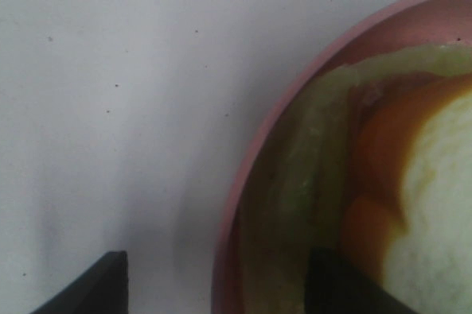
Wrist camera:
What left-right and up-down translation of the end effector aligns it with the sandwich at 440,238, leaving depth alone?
I'd say 5.9 cm right and 1.8 cm up.
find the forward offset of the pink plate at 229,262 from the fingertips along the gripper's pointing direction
That'd be 1.3 cm.
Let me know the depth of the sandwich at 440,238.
About 10.8 cm from the camera.
